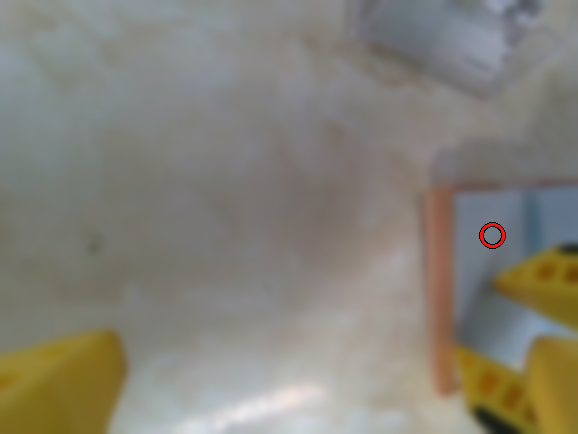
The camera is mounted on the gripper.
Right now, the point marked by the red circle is 0.152 m from the gripper tips.
